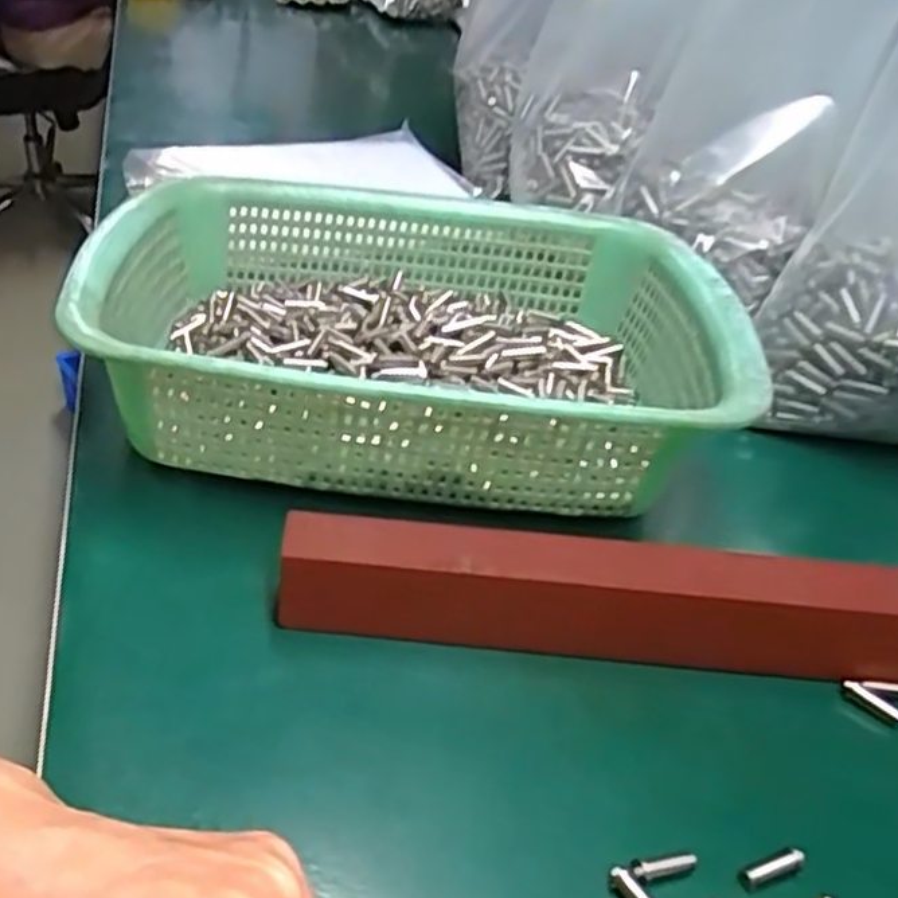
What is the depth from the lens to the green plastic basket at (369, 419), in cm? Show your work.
Edge pixels: (56, 311), (772, 384)
Real size parallel to the image plane ~ 35.7 cm
Size in pixels = sqrt((772 - 56)**2 + (384 - 311)**2) = 720 px
Focal length ~ 890 px
Depth = focal length * real size / size in pixels = 890 * 35.7 / 720 = 44.1 cm
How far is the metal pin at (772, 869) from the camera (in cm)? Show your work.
Edge pixels: (741, 884), (805, 855)
Real size parallel to the image plane ~ 2.1 cm
Size in pixels = sqrt((805 - 741)**2 + (884 - 855)**2) = 70 px
Depth = focal length * real size / size in pixels = 890 * 2.1 / 70 = 26.7 cm
